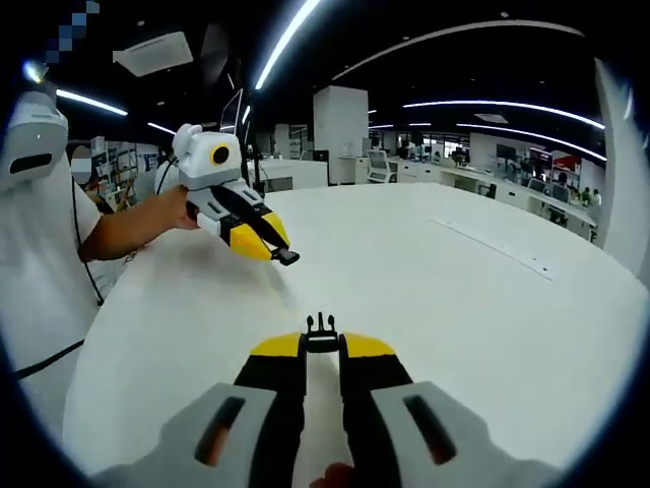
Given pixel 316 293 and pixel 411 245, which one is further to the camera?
pixel 411 245

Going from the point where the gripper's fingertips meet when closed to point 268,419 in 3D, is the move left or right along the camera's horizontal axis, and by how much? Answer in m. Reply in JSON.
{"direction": "left", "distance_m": 0.028}

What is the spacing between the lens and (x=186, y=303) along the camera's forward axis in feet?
0.606

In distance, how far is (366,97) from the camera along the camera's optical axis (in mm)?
4195

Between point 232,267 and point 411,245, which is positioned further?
point 411,245

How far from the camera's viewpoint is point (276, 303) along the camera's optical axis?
0.645 ft

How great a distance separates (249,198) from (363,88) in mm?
5488

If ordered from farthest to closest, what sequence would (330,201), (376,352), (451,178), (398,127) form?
(398,127), (451,178), (330,201), (376,352)

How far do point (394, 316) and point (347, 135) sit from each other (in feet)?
16.293

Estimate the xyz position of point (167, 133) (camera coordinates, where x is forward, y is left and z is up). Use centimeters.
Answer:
(399.1, 422.3, 295.9)

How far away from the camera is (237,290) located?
21.3cm

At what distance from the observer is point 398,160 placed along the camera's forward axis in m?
3.211

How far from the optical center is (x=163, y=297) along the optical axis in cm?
18.7

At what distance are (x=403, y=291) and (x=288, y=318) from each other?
118mm

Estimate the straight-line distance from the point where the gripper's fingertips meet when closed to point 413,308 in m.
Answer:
0.092

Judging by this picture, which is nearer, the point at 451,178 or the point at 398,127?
the point at 451,178

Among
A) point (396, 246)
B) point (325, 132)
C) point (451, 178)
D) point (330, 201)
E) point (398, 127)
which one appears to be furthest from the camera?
point (398, 127)

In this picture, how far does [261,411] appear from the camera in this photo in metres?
0.050

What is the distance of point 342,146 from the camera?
176.38 inches

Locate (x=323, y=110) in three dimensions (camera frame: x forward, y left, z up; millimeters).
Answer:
(4350, 32, 3159)

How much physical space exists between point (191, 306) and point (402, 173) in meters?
3.213

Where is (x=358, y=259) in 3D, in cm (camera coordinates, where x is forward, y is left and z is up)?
(26.9, -4.2, -2.0)

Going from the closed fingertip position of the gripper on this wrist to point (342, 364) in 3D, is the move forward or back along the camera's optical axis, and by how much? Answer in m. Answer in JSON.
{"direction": "back", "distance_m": 0.040}

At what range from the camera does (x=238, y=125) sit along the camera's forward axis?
27.22 inches

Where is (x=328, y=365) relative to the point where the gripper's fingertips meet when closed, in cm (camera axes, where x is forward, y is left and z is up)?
(0.7, 0.9, -3.0)

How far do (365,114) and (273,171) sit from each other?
12.019 ft

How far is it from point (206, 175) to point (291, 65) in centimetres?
465.2
